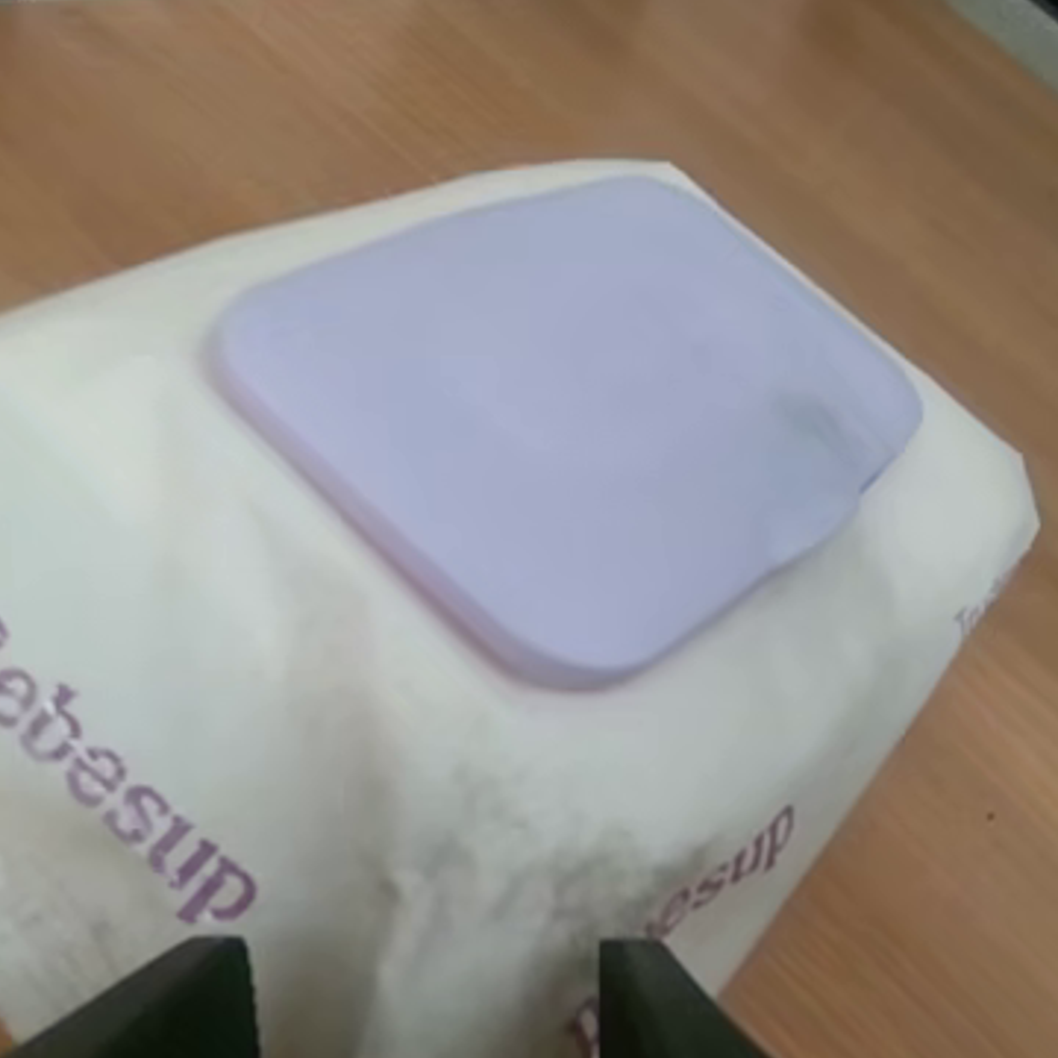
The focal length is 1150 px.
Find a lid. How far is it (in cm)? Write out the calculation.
Pixel: (571, 409)
Edges: (406, 227), (760, 580)
Apparent size = sqrt((760 - 406)^2 + (580 - 227)^2) = 500 px
Actual size: about 7.0 cm
Depth = focal length * actual size / apparent size = 1150 * 7.0 / 500 = 16.1 cm
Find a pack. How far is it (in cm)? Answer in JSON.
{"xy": [177, 656], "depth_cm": 11.0}
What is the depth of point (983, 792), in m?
0.265
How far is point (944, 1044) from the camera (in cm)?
21.8
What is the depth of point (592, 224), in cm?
18.0
